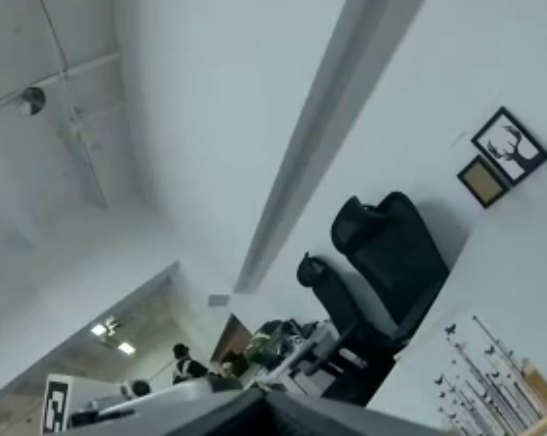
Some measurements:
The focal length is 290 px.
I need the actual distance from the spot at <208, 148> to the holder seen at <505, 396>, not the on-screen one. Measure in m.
roughly 1.6 m
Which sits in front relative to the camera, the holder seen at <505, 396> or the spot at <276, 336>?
the holder seen at <505, 396>
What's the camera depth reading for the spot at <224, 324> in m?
roughly 3.4 m
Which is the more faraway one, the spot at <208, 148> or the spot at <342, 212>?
the spot at <208, 148>
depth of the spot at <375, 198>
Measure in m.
roughly 1.2 m
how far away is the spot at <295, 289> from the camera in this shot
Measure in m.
roughly 2.0 m
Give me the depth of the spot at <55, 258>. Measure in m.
roughly 2.4 m
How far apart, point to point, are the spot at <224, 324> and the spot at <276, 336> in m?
roughly 1.7 m
